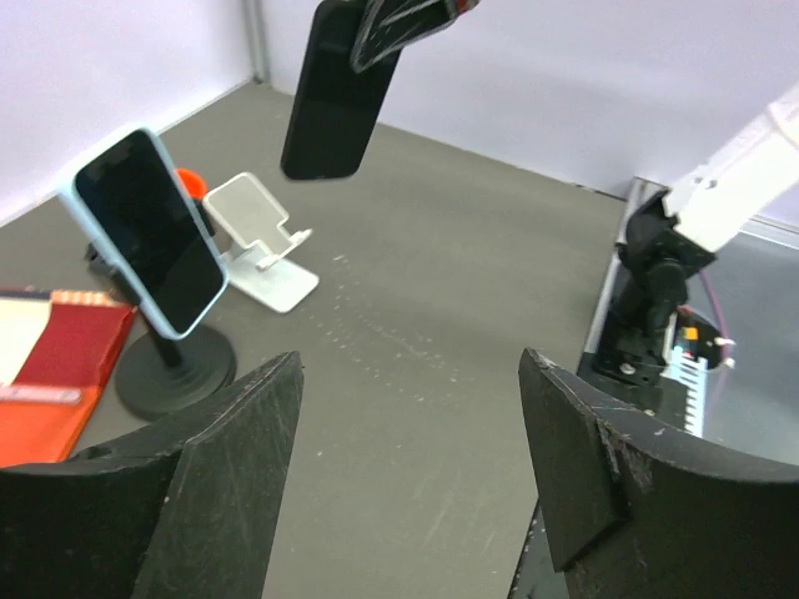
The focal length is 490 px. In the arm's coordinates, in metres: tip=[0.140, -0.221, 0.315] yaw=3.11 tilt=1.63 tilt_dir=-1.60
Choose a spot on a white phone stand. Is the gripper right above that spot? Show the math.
White phone stand: at (247, 212)
Going straight down, the gripper lands at: (387, 597)
Offset right in the image ≈ -0.161 m
Offset up in the image ≈ 0.325 m
Image right, in the arm's axes = (cos(yaw), sin(yaw)) = (cos(3.11), sin(3.11)) = (-1.000, 0.032)
Image up, in the arm's axes = (-sin(yaw), cos(yaw)) = (-0.032, -1.000)
Move = offset right × image right + offset up × image up = -0.161 × (-1.000, 0.032) + 0.325 × (-0.032, -1.000) = (0.151, -0.330) m
New position = tip + move = (0.140, -0.221) + (0.151, -0.330) = (0.291, -0.551) m
Distance to move = √(0.151² + (-0.330)²) = 0.363 m
Lined up (within 0.02 m)? 0.363 ≥ 0.02, so no
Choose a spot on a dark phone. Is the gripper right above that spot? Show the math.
Dark phone: at (337, 100)
Going straight down, the gripper lands at: (387, 597)
Offset right in the image ≈ -0.055 m
Offset up in the image ≈ 0.282 m
Image right, in the arm's axes = (cos(yaw), sin(yaw)) = (cos(3.11), sin(3.11)) = (-1.000, 0.032)
Image up, in the arm's axes = (-sin(yaw), cos(yaw)) = (-0.032, -1.000)
Move = offset right × image right + offset up × image up = -0.055 × (-1.000, 0.032) + 0.282 × (-0.032, -1.000) = (0.046, -0.284) m
New position = tip + move = (0.140, -0.221) + (0.046, -0.284) = (0.186, -0.505) m
Distance to move = √(0.046² + (-0.284)²) = 0.288 m
Lined up (within 0.02 m)? 0.288 ≥ 0.02, so no
